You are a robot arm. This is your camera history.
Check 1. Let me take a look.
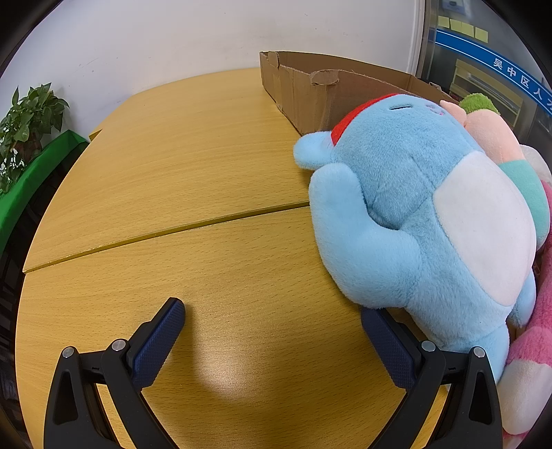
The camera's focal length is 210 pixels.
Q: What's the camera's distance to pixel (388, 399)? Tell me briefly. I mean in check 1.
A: Approximately 74mm.
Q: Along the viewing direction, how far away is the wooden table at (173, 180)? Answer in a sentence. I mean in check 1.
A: Its depth is about 166mm.
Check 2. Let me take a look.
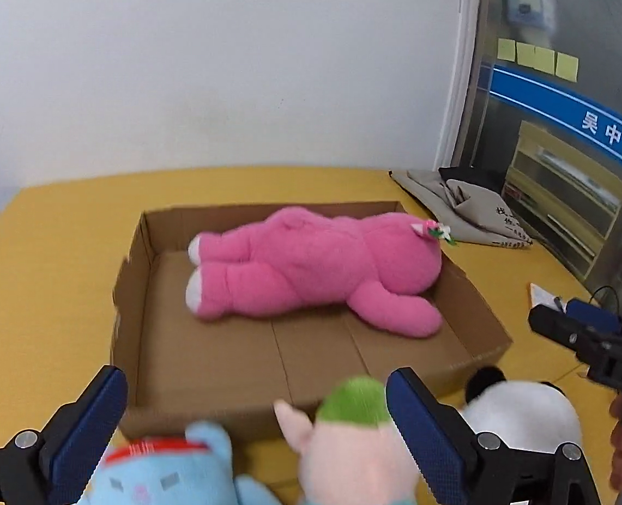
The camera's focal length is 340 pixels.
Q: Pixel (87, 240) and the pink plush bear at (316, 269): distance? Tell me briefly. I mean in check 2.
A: About 435mm, straight-line.
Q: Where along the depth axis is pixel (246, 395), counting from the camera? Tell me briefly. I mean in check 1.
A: About 79mm from the camera.
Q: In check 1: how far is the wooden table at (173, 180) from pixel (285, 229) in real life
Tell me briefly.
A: Estimated: 110mm.
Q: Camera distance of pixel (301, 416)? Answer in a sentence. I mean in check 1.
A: That's 73mm.
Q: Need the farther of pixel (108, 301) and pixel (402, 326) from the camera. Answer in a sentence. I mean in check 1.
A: Pixel (108, 301) lies farther out.
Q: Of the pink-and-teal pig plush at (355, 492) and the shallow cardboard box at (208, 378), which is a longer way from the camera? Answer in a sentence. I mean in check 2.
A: The shallow cardboard box is the farther one.
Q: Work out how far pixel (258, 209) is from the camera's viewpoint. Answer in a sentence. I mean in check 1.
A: I'd say 146mm.
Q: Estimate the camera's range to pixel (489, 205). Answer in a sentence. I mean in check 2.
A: It's about 822mm away.
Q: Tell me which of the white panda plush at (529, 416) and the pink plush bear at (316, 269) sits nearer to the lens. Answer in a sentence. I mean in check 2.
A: That would be the white panda plush.
